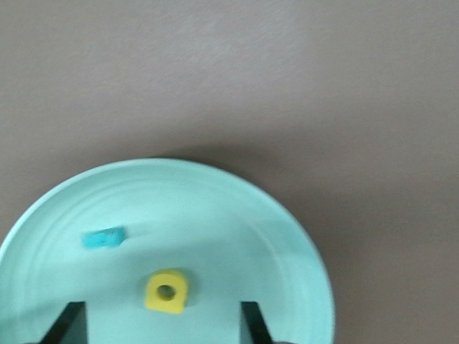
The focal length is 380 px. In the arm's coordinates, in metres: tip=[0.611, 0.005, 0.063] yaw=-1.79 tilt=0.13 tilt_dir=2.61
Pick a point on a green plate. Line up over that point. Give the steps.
Green plate: at (194, 218)
Spot straight below the gripper: (173, 257)
Error right in the picture: about 0.013 m
Error up in the picture: about 0.024 m
Picture right, in the arm's axes = (cos(yaw), sin(yaw)) = (cos(-1.79), sin(-1.79)) = (-0.217, -0.976)
Picture up, in the arm's axes = (-sin(yaw), cos(yaw)) = (0.976, -0.217)
Move = error right * picture right + error up * picture up = 0.013 * (-0.217, -0.976) + 0.024 * (0.976, -0.217) = (0.021, -0.018) m
Goal = tip + move = (0.611, 0.005) + (0.021, -0.018) = (0.632, -0.013) m
Distance to move = sqrt(0.021^2 + (-0.018)^2) = 0.028 m
Already lined up (within 0.02 m)? 0.028 >= 0.02, so no
